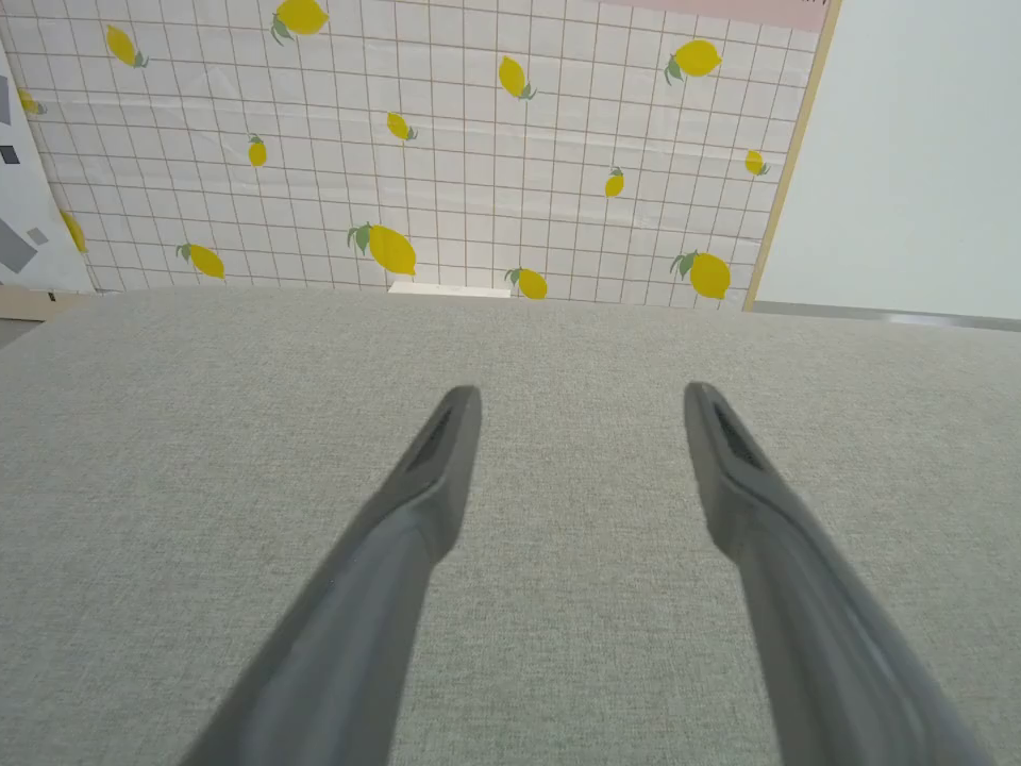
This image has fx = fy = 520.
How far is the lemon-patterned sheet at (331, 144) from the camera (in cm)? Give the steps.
Physical size ≈ 125.5 cm
Edges: (36, 135), (785, 158)
Size in pixels = √((785 - 36)² + (158 - 135)²) = 749 px
Depth = focal length · physical size / size in pixels = 520 · 125.5 / 749 = 87.1 cm
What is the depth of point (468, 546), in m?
0.235
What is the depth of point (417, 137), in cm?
84.5
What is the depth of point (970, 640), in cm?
21.5
